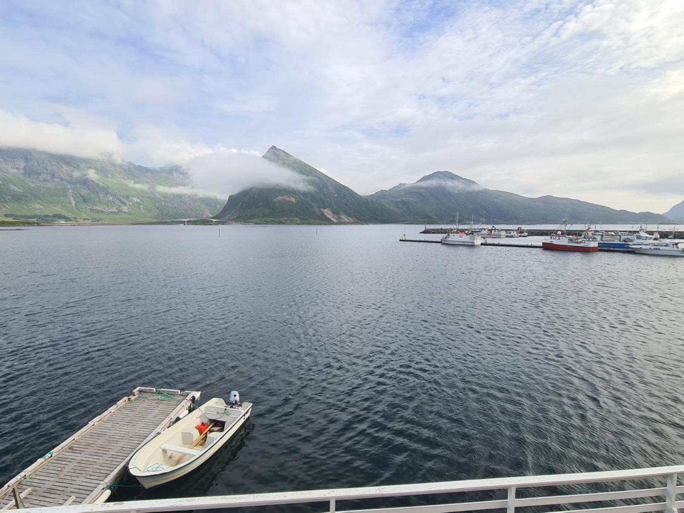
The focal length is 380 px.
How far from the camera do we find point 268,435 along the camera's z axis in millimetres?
26769

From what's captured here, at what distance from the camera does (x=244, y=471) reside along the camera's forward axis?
23116 mm

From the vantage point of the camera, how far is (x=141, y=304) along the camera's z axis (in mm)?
59837

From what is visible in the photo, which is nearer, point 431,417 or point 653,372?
point 431,417

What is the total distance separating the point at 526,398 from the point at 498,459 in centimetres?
956

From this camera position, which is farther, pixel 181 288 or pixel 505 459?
pixel 181 288

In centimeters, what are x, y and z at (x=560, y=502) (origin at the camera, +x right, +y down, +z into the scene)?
(570, 654, 1076)

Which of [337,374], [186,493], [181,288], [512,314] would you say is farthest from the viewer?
[181,288]

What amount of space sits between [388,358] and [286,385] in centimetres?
1197

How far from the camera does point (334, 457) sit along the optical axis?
24713 millimetres

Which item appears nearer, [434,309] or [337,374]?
[337,374]

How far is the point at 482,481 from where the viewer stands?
27.7 ft

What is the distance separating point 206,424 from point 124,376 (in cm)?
1321

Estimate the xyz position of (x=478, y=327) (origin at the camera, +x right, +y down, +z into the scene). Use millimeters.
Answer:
(17744, 9573, 52830)

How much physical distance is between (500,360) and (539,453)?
15583 millimetres

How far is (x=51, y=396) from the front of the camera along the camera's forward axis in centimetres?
2950

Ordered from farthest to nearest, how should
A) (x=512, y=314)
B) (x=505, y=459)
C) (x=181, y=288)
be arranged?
1. (x=181, y=288)
2. (x=512, y=314)
3. (x=505, y=459)

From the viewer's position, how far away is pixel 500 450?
26.3 m

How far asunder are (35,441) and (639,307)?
3175 inches

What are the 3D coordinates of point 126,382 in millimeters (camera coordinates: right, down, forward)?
(-19955, 11728, 32780)

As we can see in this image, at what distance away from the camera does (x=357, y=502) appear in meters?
21.6

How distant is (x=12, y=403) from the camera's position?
27967 mm

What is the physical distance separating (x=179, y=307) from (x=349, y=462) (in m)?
44.4
